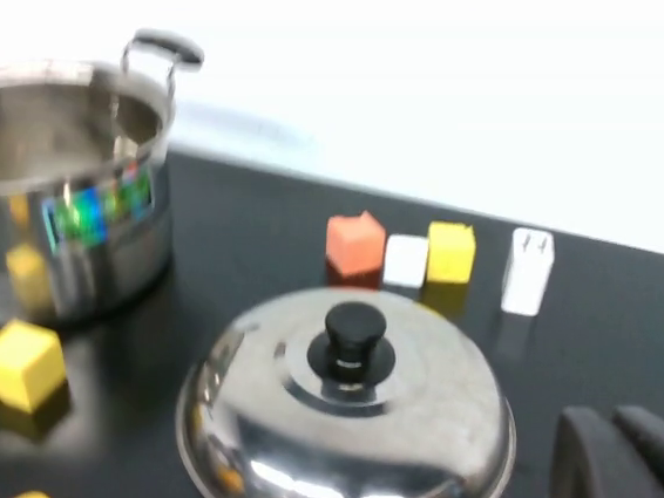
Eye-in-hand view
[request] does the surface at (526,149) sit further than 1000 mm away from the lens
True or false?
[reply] False
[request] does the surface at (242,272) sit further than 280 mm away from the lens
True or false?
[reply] True
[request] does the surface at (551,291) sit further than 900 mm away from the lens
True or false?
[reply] False
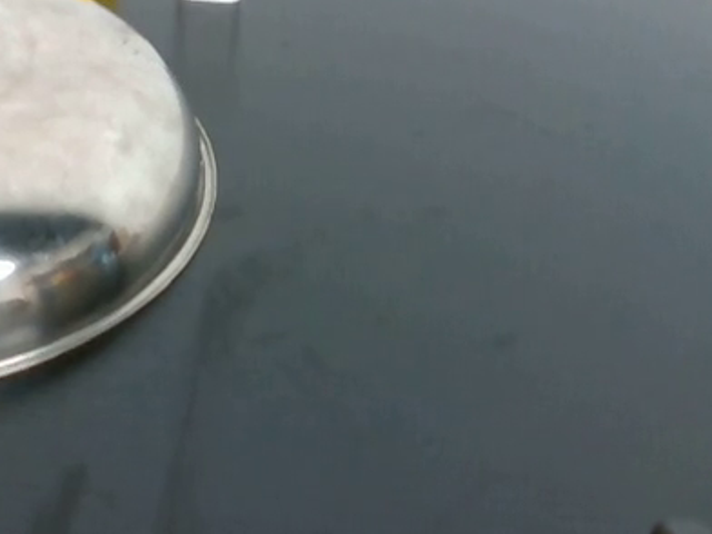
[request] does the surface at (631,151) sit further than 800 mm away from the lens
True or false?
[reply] False
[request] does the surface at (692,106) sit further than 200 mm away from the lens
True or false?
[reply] True
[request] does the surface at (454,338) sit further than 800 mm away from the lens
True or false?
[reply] False
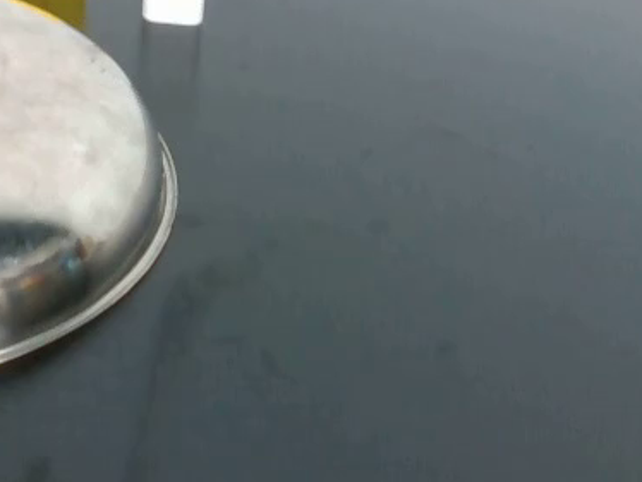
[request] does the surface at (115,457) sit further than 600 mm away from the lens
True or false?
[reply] False
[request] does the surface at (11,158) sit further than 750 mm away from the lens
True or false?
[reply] False
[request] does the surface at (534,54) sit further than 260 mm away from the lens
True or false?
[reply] True
